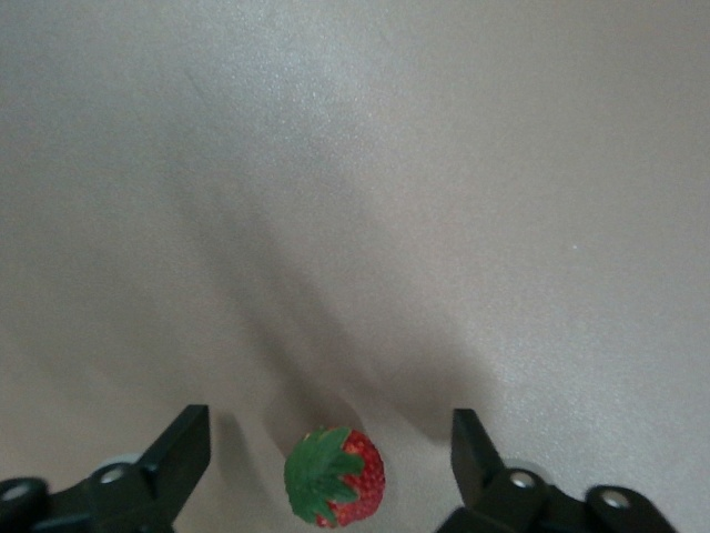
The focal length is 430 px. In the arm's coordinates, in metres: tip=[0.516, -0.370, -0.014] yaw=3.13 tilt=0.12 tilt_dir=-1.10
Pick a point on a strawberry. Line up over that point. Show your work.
Strawberry: pixel (336, 478)
Where the gripper would land: (331, 433)
Gap right in the picture: about 0.005 m
Gap up in the picture: about -0.003 m
Picture right, in the arm's axes = (cos(yaw), sin(yaw)) = (cos(3.13), sin(3.13)) = (-1.000, 0.012)
Picture up, in the arm's axes = (-sin(yaw), cos(yaw)) = (-0.012, -1.000)
Move = gap right * picture right + gap up * picture up = 0.005 * (-1.000, 0.012) + (-0.003) * (-0.012, -1.000) = (-0.005, 0.003) m
New position = tip + move = (0.516, -0.370) + (-0.005, 0.003) = (0.511, -0.367) m
Length of the move = sqrt((-0.005)^2 + 0.003^2) = 0.006 m
Lined up already (within 0.02 m)? 0.006 < 0.02, so yes
